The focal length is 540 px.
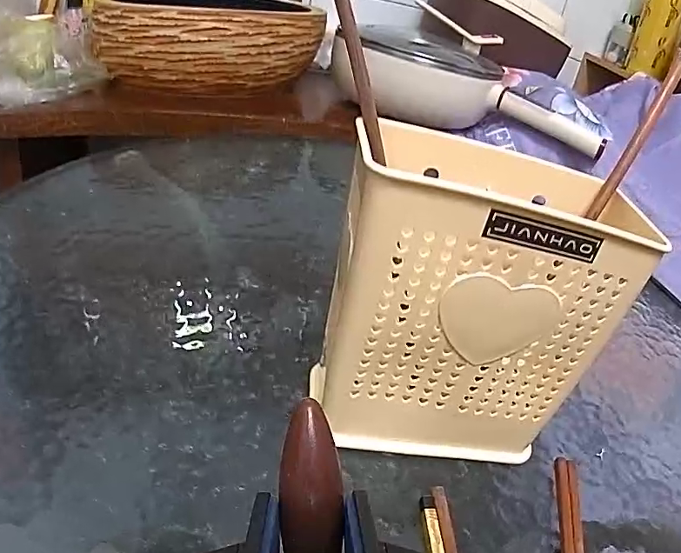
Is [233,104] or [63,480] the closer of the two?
[63,480]

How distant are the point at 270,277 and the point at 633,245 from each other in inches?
10.38

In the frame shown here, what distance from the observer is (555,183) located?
0.860 feet

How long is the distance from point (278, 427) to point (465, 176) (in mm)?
165

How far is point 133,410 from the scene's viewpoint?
269mm

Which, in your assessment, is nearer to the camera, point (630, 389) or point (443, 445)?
point (443, 445)

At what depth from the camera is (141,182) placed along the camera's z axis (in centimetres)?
50.0

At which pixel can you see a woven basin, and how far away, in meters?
(208, 37), 0.673 meters

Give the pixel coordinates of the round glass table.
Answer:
[56,324]

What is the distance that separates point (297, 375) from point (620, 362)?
281mm

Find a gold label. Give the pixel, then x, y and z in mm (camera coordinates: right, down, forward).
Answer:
(435, 536), at (47, 123, 231)

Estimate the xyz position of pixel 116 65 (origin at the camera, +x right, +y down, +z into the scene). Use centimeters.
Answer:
(-32.9, -33.3, 71.9)

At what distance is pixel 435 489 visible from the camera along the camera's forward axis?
0.843 ft

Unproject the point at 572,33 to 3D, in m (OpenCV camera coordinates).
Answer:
(0.584, -0.639, 1.170)

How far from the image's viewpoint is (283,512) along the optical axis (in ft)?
0.35

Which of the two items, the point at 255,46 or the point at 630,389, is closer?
the point at 630,389

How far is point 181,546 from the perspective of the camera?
20.9 centimetres

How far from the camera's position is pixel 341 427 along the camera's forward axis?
10.69 inches

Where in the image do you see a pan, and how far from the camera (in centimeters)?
(430, 76), 74.3 centimeters

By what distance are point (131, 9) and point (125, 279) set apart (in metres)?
0.50

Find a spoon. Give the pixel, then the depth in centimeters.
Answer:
(310, 550), 10.5 centimeters

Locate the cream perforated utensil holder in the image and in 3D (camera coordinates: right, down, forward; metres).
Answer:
[482,324], at (0.062, 0.020, 0.229)

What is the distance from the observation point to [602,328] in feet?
0.76
